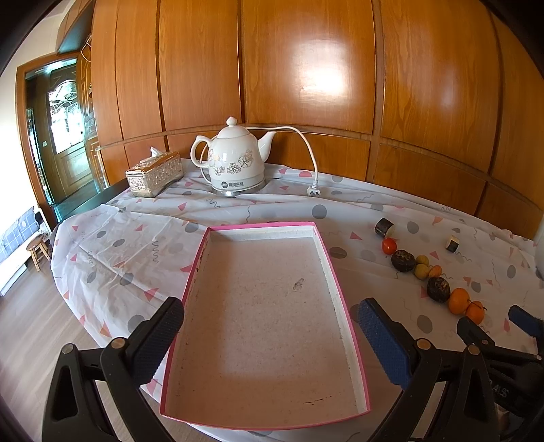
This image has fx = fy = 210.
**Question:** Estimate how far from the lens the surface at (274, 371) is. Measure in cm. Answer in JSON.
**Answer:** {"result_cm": 18.6}

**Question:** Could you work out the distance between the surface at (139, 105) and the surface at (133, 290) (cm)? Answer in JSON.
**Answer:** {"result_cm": 85.5}

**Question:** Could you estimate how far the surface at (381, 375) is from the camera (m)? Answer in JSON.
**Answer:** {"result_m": 0.169}

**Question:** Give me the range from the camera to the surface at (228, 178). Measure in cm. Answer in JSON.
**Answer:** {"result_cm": 49.7}

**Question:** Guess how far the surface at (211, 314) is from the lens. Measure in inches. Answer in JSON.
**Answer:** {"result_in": 9.6}

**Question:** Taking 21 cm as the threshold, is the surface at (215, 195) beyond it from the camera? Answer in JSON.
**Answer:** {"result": true}

